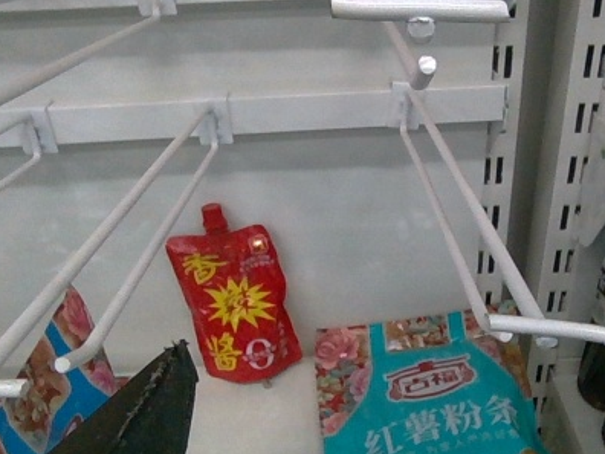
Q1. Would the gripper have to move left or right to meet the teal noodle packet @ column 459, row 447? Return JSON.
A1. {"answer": "right"}

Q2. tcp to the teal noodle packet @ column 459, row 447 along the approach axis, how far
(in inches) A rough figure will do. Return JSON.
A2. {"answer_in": 9}

